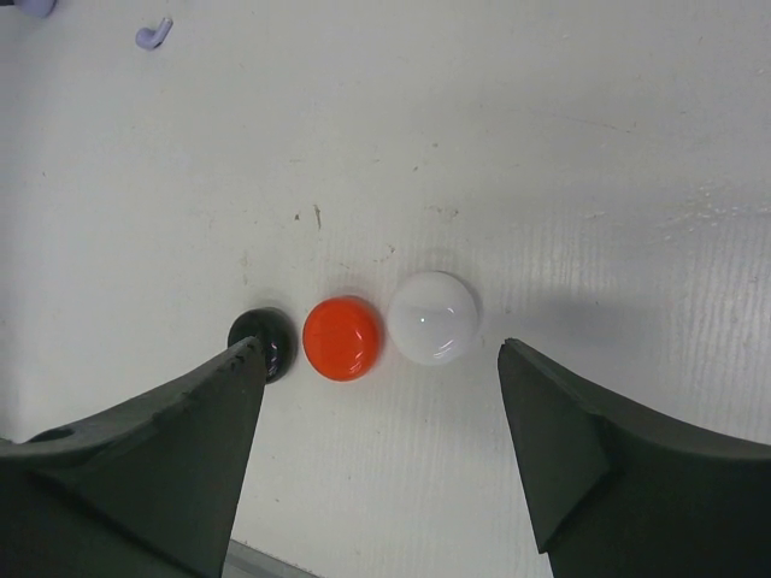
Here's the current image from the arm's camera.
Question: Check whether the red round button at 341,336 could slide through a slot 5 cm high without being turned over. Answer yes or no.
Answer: Yes.

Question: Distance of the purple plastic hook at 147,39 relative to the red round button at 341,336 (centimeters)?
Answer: 28.2 cm.

